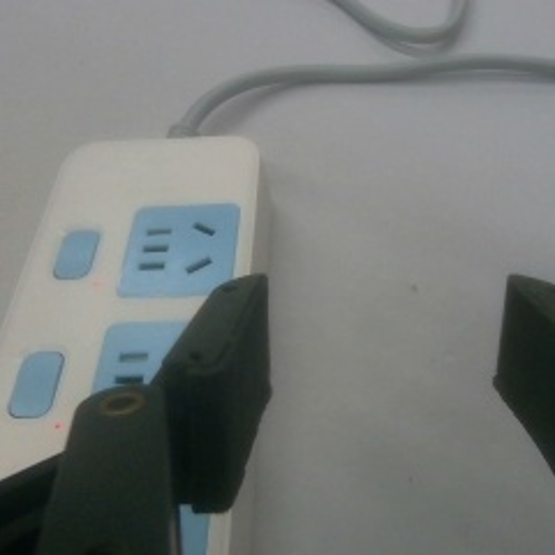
- left or right: which way does the power strip at <153, 227> go to reach the blue switch at <38, 380>?
A) left B) right
- A
- To get the power strip at <153, 227> onto the blue switch at <38, 380>, is the required image direction down or up?
A) up B) down
- B
